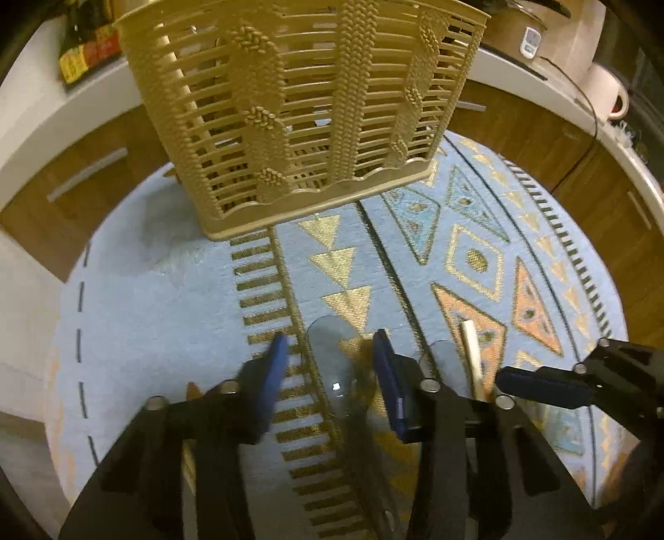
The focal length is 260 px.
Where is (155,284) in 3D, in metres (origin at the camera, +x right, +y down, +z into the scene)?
(-0.114, 0.005, 0.136)

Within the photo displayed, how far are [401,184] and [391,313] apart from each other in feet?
0.329

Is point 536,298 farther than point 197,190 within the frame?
Yes

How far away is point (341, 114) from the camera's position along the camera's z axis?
0.347 feet

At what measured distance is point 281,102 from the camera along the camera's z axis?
0.293ft

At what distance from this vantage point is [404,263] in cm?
15.0

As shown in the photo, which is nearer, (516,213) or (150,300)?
(150,300)

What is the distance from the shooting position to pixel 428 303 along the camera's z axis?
5.50 inches

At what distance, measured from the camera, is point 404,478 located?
0.097m

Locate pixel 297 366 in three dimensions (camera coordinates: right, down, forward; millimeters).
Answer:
(-18, 46, 122)

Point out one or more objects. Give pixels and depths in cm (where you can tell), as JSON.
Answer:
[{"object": "white mug", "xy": [610, 96]}, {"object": "beige slatted basket", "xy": [299, 104], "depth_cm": 9.3}, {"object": "clear plastic spoon", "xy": [332, 374]}, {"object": "dark bottle", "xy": [83, 50]}, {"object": "blue patterned cloth", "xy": [157, 315], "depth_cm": 12.8}]

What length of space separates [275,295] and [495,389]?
5.55 inches

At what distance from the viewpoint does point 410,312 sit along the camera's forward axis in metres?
0.137

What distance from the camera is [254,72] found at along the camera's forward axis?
71mm

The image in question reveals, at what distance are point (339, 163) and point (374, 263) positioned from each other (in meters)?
0.062

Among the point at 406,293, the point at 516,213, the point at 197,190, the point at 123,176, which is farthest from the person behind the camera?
the point at 123,176

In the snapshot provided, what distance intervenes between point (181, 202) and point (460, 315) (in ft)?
0.688

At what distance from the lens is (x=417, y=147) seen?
157 millimetres
